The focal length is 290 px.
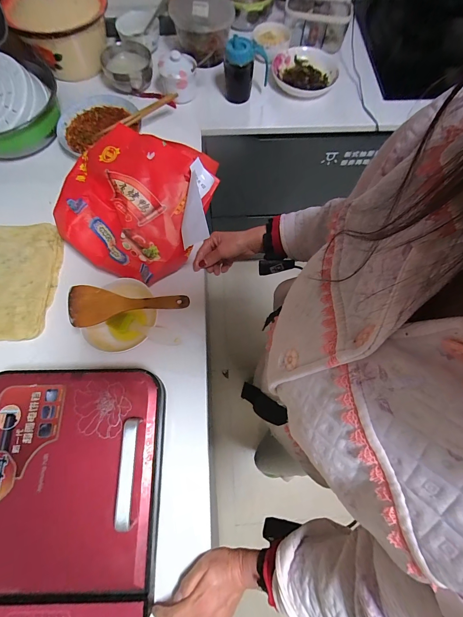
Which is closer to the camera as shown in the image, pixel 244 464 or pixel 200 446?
pixel 200 446

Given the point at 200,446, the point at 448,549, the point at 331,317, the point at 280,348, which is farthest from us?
the point at 200,446

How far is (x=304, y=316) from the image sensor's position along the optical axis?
278 millimetres

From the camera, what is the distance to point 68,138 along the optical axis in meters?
0.705

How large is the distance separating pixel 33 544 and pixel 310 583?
0.352 metres

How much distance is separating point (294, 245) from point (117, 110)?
606mm

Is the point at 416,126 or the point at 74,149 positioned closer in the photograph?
the point at 416,126

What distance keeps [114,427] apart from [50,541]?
0.153m

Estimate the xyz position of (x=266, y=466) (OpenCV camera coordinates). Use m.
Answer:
(0.095, 0.427, 0.776)

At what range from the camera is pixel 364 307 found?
0.228m

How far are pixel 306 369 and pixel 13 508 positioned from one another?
0.441m

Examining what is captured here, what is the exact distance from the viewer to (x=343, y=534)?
381 mm

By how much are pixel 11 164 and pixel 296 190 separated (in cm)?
80.3

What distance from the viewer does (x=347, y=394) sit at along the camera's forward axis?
0.219m

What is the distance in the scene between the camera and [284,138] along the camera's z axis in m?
0.796

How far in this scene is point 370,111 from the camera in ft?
2.518

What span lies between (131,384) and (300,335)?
28.9 cm

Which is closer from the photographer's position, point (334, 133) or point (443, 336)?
point (443, 336)

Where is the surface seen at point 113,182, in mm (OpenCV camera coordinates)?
(-215, -228, 521)

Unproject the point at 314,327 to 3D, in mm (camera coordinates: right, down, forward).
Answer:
(75, 17, 259)

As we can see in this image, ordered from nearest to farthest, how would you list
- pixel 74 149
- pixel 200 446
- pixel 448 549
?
1. pixel 448 549
2. pixel 200 446
3. pixel 74 149

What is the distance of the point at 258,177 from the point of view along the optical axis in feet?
2.964

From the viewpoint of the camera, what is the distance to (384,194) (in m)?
0.245
